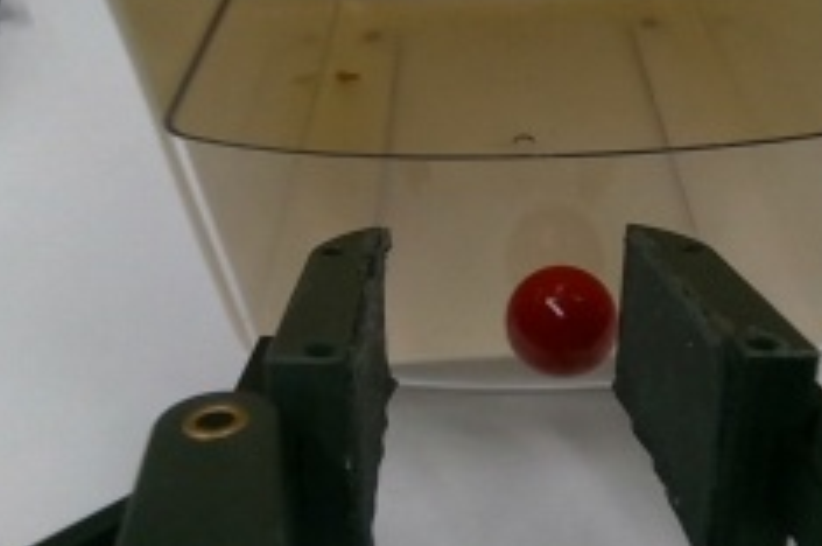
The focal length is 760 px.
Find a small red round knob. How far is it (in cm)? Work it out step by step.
Pixel: (564, 323)
Edge pixels: (508, 322), (613, 322)
Size in pixels = 613 - 508 = 105 px
Real size ~ 1.5 cm
Depth = focal length * real size / size in pixels = 760 * 1.5 / 105 = 10.9 cm
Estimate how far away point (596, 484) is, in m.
0.16
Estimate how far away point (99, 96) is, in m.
0.28
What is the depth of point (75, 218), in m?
0.23
